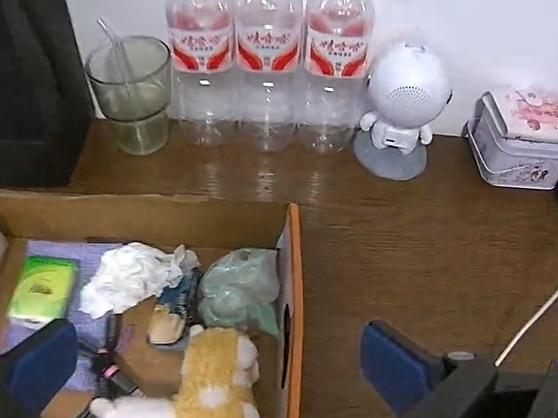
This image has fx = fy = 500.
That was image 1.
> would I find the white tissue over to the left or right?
left
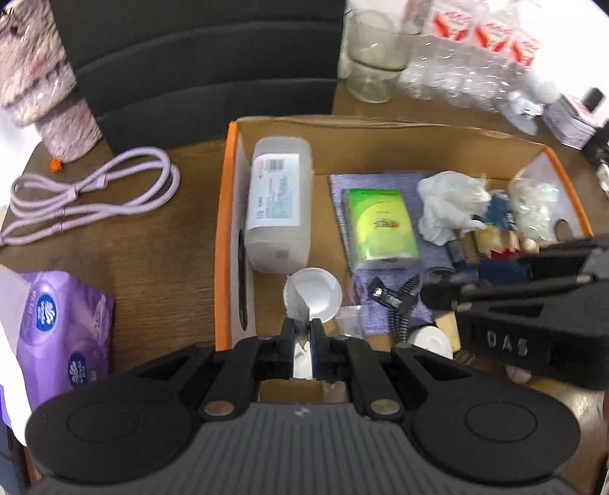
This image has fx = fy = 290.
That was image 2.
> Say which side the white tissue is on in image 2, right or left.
right
